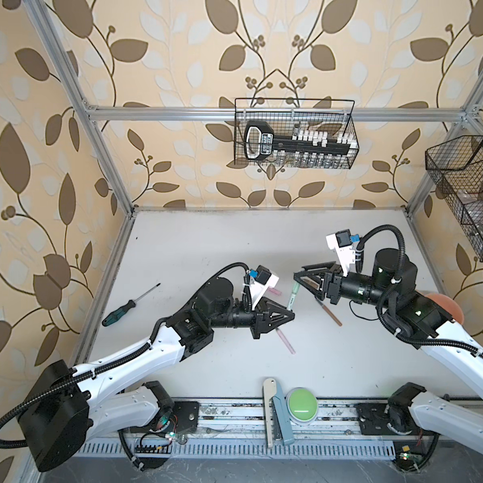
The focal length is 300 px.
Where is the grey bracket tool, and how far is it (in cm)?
(273, 399), 75.1 cm
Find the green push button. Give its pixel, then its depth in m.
(302, 403), 0.750 m
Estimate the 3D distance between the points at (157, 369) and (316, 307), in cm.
56.7
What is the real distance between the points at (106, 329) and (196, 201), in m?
0.583
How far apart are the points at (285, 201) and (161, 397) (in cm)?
84.3
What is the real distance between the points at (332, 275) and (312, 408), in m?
0.392
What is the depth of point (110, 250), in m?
1.152
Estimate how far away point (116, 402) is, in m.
0.555
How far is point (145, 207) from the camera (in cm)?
126.9
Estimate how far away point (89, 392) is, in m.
0.428
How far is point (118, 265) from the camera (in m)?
1.073
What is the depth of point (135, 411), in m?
0.576
